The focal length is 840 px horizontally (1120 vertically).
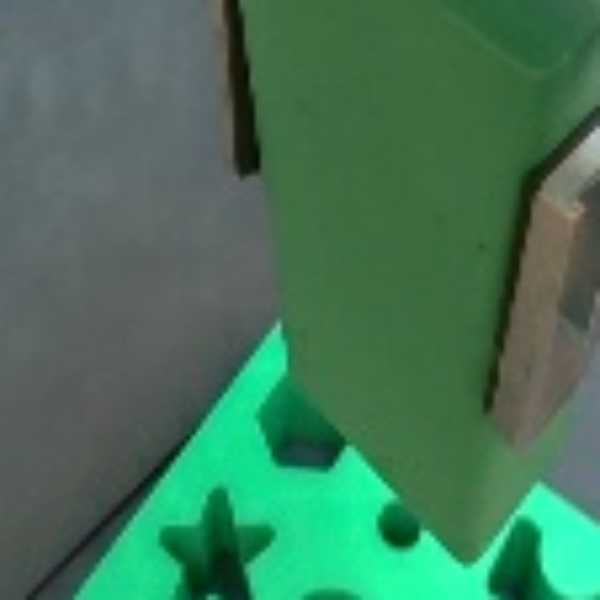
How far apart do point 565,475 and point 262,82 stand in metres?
0.38

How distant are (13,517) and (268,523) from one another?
137 mm

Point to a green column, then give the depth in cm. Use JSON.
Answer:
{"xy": [374, 2], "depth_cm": 11.3}

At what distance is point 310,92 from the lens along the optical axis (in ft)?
0.44

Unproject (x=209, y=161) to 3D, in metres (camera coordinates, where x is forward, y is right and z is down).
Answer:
(0.498, -0.052, -0.059)

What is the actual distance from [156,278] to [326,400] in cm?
30.2

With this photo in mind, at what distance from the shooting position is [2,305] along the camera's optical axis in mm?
436

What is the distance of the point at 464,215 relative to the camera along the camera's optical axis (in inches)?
4.66

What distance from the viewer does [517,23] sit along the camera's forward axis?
3.97 inches

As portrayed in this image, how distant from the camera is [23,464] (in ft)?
1.44

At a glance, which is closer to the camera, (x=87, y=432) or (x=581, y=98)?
(x=581, y=98)

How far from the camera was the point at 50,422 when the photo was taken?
447mm

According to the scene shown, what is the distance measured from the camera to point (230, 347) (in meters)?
0.50

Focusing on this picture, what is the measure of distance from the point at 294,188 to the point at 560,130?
2.34 inches

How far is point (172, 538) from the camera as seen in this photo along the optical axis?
1.348 ft

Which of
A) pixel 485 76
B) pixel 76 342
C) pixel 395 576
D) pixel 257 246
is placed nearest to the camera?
pixel 485 76

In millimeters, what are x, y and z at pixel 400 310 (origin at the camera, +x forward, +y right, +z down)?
(145, 18, 2)
